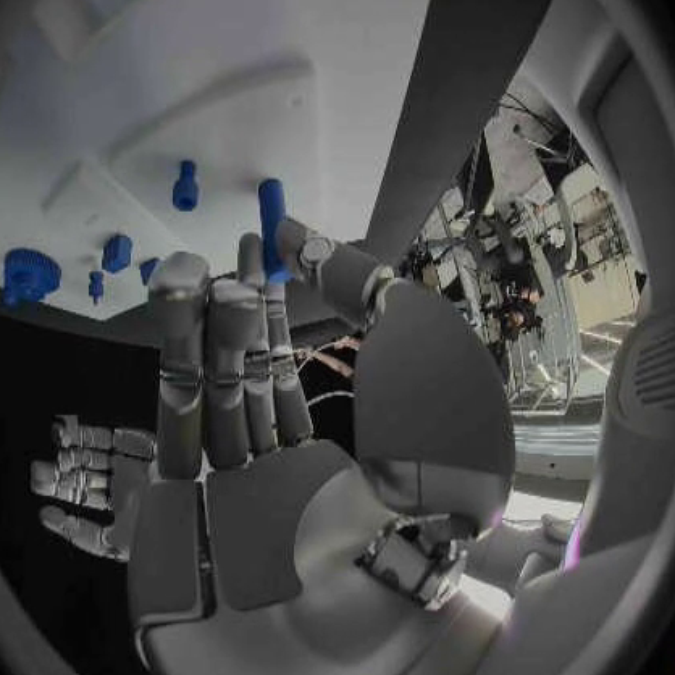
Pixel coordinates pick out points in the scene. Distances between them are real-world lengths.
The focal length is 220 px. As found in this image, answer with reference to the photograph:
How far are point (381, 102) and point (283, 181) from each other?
0.246ft

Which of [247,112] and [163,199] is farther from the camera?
[163,199]

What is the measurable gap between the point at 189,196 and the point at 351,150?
102 mm

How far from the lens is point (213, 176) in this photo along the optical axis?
0.329ft

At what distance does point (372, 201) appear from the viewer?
181 mm

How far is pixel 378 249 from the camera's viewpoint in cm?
28.5

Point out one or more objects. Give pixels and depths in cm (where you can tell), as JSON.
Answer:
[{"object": "blue peg", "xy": [272, 217], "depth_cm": 11.7}, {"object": "board", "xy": [255, 29]}, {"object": "gear", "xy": [31, 272]}]

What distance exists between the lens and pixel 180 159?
7.9cm

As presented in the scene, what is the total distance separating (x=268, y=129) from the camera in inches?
3.45

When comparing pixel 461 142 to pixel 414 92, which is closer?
pixel 414 92

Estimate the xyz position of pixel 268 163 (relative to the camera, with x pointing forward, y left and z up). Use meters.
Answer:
(0.109, 0.040, 0.083)

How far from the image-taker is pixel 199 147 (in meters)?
0.079

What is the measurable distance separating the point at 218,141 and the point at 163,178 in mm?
40

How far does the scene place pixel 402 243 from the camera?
0.934 feet

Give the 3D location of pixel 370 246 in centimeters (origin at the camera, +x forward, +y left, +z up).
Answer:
(27.2, -4.4, 9.5)

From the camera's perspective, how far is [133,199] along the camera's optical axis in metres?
0.086

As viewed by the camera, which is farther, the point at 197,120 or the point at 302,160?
the point at 302,160

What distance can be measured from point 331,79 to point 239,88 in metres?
0.044
